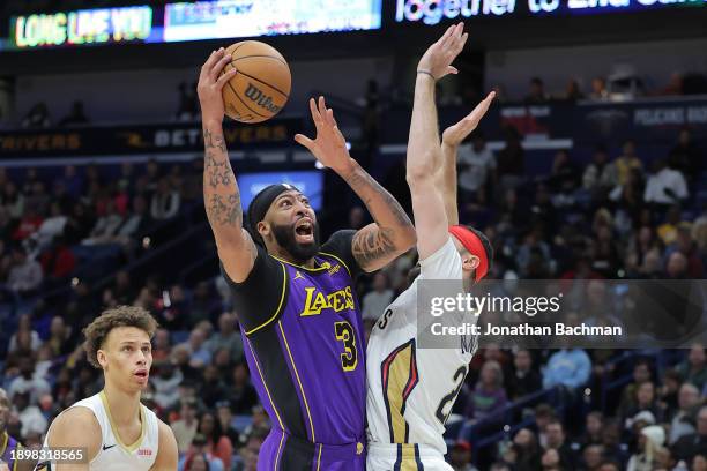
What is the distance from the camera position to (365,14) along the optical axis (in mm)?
14984

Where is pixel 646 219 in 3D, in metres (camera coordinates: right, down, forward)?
(3.44, -0.18, 13.84)

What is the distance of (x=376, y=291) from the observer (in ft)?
44.6

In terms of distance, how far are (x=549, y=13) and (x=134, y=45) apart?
588 centimetres

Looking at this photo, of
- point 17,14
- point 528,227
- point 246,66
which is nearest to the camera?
point 246,66

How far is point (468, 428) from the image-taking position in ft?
37.0

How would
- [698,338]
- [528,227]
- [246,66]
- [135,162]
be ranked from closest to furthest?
[246,66] < [698,338] < [528,227] < [135,162]

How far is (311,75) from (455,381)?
1614cm

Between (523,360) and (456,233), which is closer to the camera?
(456,233)

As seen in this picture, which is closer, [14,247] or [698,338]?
[698,338]

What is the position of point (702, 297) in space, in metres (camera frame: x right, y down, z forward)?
(3.28, 0.58, 11.05)

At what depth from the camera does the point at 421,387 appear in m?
5.04

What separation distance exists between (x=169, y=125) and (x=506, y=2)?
7483 millimetres

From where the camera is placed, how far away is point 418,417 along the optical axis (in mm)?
5039

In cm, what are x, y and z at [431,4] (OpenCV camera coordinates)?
(96, -285, 1448)

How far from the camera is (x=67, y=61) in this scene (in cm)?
1794

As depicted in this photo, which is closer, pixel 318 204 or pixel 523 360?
pixel 523 360

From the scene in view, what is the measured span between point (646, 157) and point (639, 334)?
5183 millimetres

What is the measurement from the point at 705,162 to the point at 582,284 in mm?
4599

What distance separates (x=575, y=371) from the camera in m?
11.6

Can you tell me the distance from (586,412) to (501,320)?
1.45m

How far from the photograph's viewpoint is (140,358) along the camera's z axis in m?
5.84

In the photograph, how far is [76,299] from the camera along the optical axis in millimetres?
16766
